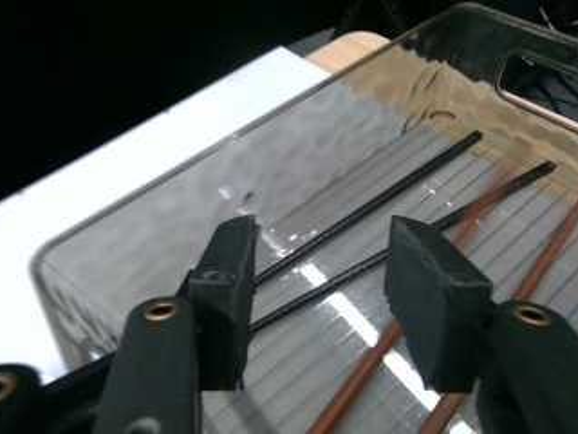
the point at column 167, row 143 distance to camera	29.7 centimetres
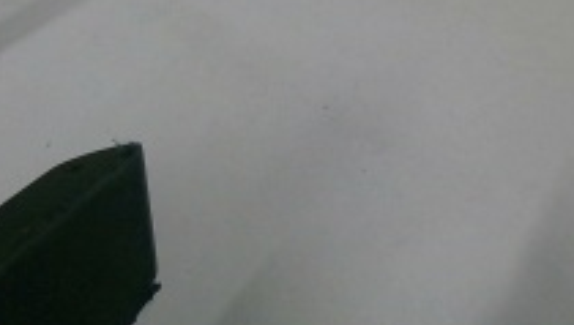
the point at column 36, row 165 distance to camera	13.8 centimetres
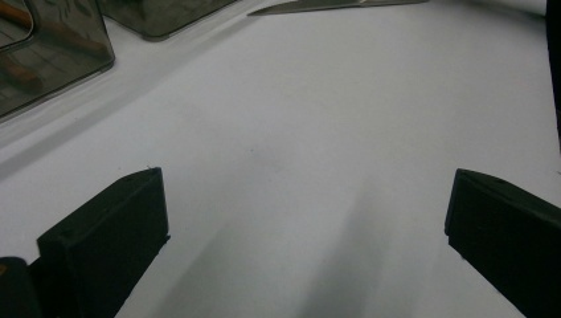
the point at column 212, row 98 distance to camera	17.0 centimetres
